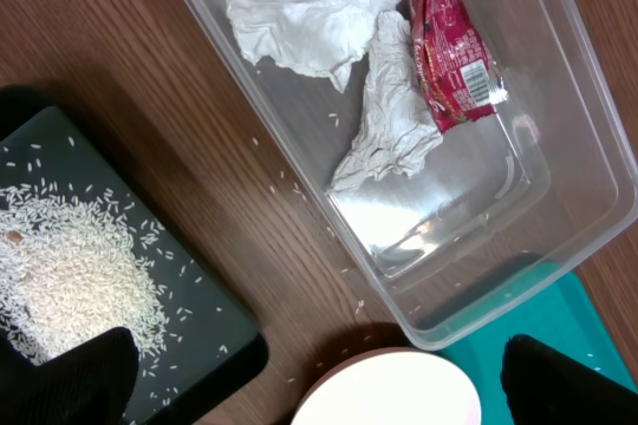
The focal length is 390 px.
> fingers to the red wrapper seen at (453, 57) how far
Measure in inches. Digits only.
10.1
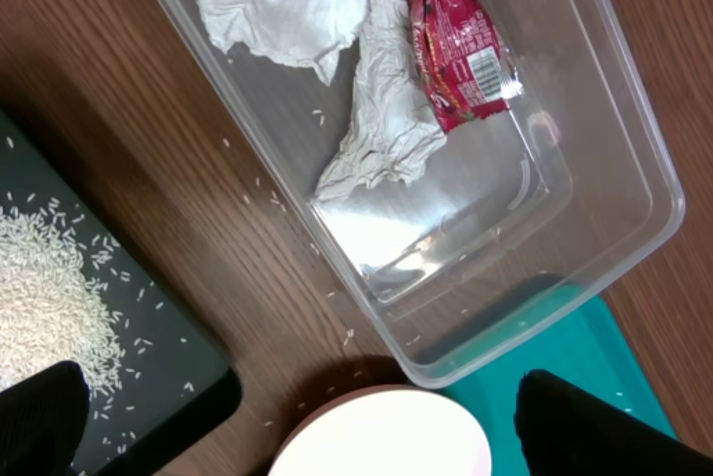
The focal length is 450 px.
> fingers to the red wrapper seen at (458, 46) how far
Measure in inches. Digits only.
10.0
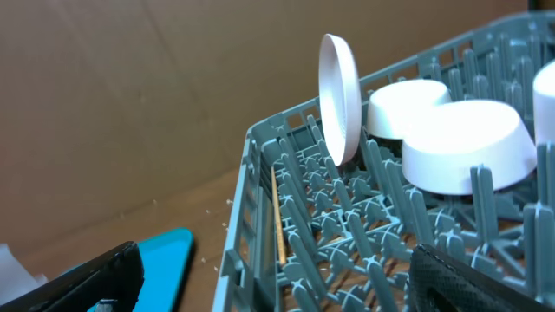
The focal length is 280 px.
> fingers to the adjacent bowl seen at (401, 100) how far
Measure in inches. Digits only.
13.0
